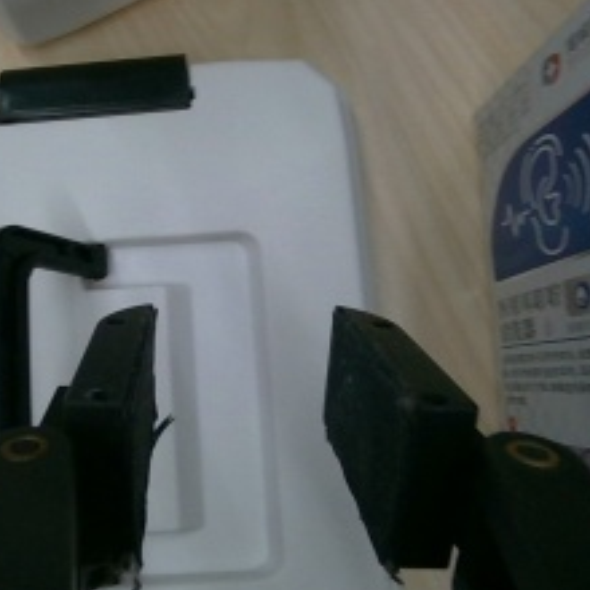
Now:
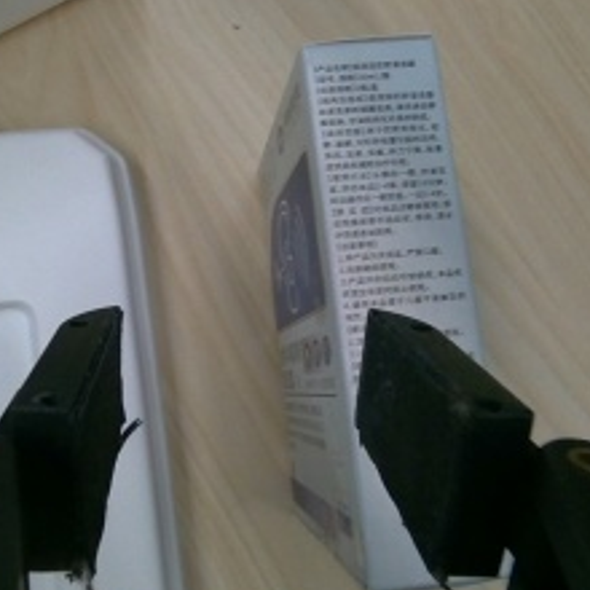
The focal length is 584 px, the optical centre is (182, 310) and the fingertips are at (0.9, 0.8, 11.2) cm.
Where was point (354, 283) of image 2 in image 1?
out of view
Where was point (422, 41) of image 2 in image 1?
out of view
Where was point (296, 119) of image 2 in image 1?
out of view
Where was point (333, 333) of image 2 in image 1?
out of view
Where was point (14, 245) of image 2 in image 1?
[238, 175]
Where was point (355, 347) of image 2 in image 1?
out of view
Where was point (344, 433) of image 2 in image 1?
out of view
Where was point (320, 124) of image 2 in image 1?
out of view
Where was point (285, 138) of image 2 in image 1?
[564, 65]
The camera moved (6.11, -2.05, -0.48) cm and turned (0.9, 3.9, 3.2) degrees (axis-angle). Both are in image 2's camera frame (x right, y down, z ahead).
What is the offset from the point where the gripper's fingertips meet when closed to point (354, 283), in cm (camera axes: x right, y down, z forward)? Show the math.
Same point in image 1: out of view, so can't triangulate
Depth ≈ 14.1 cm
Right of the camera = (x − centre x) × depth / focal length = (354 − 182) × 14.1 / 584 = 4.2 cm
Down from the camera = (y − centre y) × depth / focal length = (283 − 310) × 14.1 / 584 = -0.7 cm
Offset = (right, down, depth) − fingertips = (4.2, -0.7, 14.1) − (0.9, 0.8, 11.2) = (3.3, -1.5, 2.9) cm
Between the fingers? no
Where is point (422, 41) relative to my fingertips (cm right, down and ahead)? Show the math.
Same point in image 1: out of view, so can't triangulate
Depth ≈ 14.9 cm
Right of the camera = (x − centre x) × depth / focal length = (422 − 182) × 14.9 / 584 = 6.1 cm
Down from the camera = (y − centre y) × depth / focal length = (41 − 310) × 14.9 / 584 = -6.9 cm
Offset = (right, down, depth) − fingertips = (6.1, -6.9, 14.9) − (0.9, 0.8, 11.2) = (5.2, -7.7, 3.7) cm
Between the fingers? no
